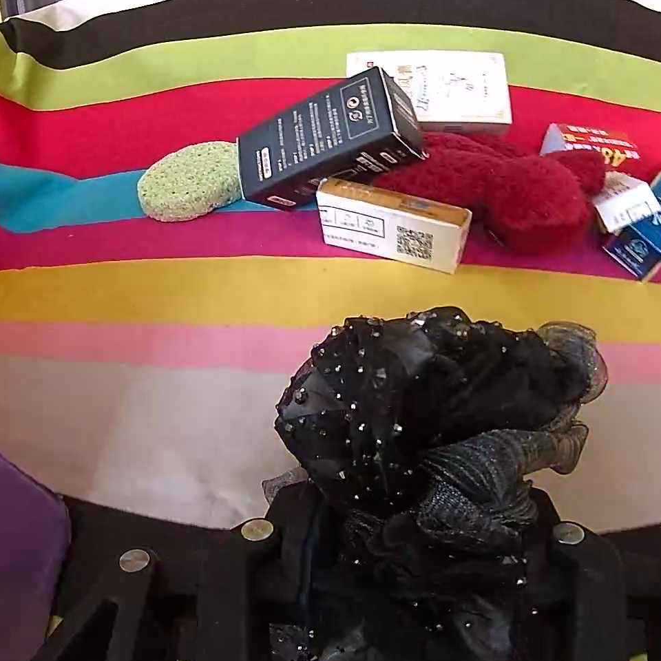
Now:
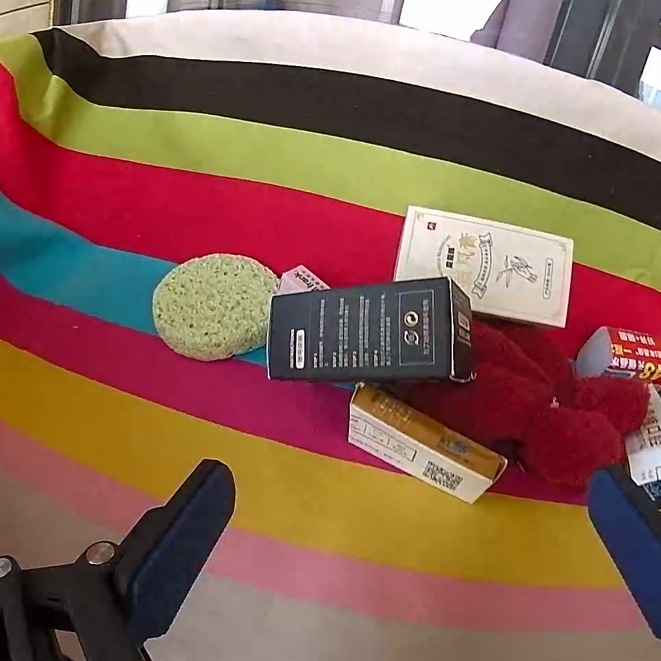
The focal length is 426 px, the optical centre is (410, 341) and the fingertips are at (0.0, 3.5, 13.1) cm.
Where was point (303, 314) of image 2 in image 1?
[265, 135]
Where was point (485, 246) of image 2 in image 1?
[420, 70]
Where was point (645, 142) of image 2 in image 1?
out of view
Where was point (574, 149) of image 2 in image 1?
out of view
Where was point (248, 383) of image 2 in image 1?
[228, 224]
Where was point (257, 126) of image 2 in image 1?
[206, 40]
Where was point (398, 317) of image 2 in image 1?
[342, 105]
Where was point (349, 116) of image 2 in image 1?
[286, 10]
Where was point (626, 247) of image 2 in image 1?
[564, 66]
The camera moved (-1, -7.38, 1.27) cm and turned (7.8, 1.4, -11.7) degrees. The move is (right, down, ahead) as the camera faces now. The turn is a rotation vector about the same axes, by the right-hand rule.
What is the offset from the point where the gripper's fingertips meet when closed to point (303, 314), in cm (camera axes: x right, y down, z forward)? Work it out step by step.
Match in image 1: (265, 135)
Lens distortion: too large to triangulate
Estimated depth ≈ 17.5 cm
Right of the camera = (x − centre x) × depth ÷ focal length = (303 − 410) × 17.5 ÷ 426 = -4.4 cm
Down from the camera = (y − centre y) × depth ÷ focal length = (314 − 341) × 17.5 ÷ 426 = -1.1 cm
From the fingertips = (right, down, depth) − fingertips = (-4.4, -1.1, 17.5) − (0.0, 3.5, 13.1) = (-4.4, -4.6, 4.4) cm
If I closed now, would that point be between the fingertips? no
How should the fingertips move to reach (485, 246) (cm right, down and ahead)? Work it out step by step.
Match in image 1: (420, 70)
Lens distortion: too large to triangulate
Estimated depth ≈ 21.9 cm
Right of the camera = (x − centre x) × depth ÷ focal length = (485 − 410) × 21.9 ÷ 426 = 3.9 cm
Down from the camera = (y − centre y) × depth ÷ focal length = (246 − 341) × 21.9 ÷ 426 = -4.9 cm
From the fingertips = (right, down, depth) − fingertips = (3.9, -4.9, 21.9) − (0.0, 3.5, 13.1) = (3.9, -8.4, 8.8) cm
If I closed now, would that point be between the fingertips? no
